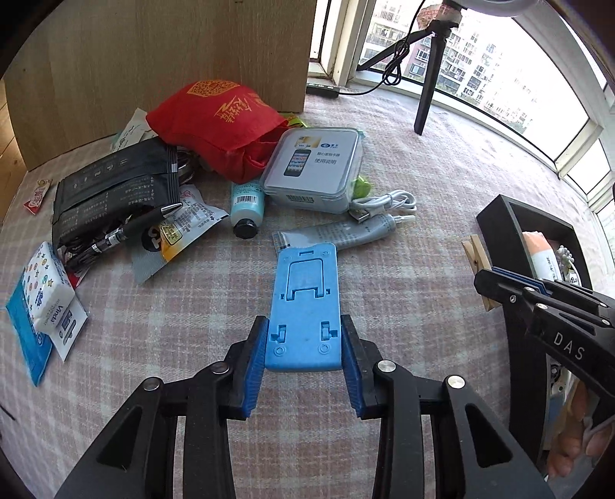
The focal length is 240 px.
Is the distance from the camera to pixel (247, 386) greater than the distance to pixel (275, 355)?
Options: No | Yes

No

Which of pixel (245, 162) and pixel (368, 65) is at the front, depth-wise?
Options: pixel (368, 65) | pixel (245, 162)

pixel (245, 162)

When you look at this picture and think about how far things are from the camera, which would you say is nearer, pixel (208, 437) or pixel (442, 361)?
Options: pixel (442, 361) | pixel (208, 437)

pixel (208, 437)

